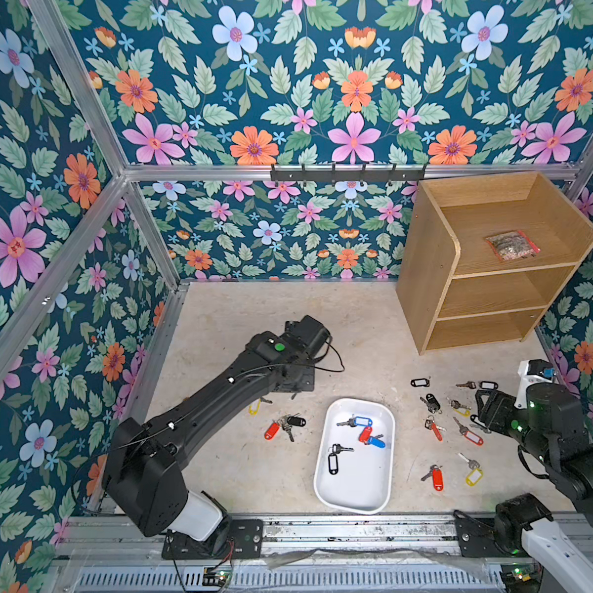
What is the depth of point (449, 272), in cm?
78.3
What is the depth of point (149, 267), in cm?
113.2
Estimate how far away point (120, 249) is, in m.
0.979
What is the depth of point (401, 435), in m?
0.900
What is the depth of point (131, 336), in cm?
103.5
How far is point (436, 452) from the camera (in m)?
0.873
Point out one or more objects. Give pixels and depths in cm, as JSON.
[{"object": "wooden shelf cabinet", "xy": [451, 284], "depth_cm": 81.4}, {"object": "key with black ring tag", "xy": [433, 405], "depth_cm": 93.8}, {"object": "black tag key", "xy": [287, 422], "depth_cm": 90.9}]
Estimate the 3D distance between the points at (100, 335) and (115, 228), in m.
0.284
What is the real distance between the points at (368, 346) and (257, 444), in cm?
41.0
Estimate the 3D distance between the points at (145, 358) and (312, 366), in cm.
63.3
